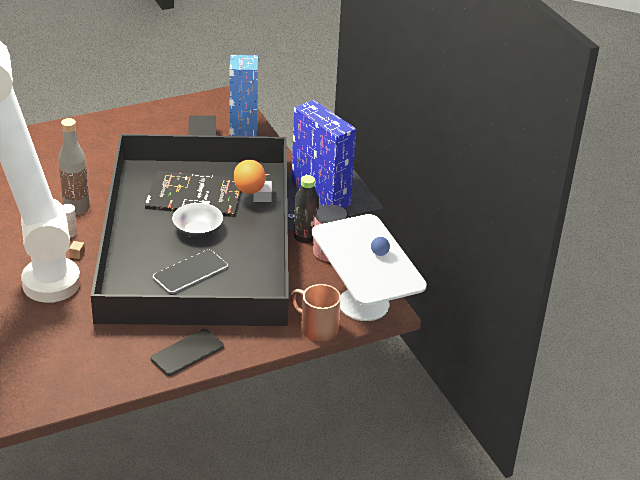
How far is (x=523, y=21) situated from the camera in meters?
2.546

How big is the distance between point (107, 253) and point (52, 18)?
7.810 ft

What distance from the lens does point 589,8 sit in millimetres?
5129

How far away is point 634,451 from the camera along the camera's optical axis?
3.182 m

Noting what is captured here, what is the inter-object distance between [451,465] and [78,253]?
1.086 meters

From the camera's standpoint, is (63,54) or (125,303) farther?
(63,54)

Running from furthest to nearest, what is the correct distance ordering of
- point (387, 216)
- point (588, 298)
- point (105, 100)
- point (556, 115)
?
point (105, 100) > point (588, 298) > point (387, 216) > point (556, 115)

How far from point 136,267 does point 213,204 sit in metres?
0.273

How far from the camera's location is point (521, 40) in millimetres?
2569

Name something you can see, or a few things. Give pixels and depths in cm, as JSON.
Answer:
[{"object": "ball", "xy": [380, 246], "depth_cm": 254.2}]

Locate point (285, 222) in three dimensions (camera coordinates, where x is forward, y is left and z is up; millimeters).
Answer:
(2740, 76, 38)

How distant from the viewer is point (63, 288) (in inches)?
102.28

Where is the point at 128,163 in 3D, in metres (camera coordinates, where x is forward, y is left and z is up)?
(3.020, 0.464, 0.185)

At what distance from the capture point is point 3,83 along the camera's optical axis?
2282mm

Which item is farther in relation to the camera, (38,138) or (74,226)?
(38,138)

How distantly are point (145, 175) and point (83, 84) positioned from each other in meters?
1.616

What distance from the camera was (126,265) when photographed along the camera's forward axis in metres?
2.713

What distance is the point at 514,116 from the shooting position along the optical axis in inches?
104.82
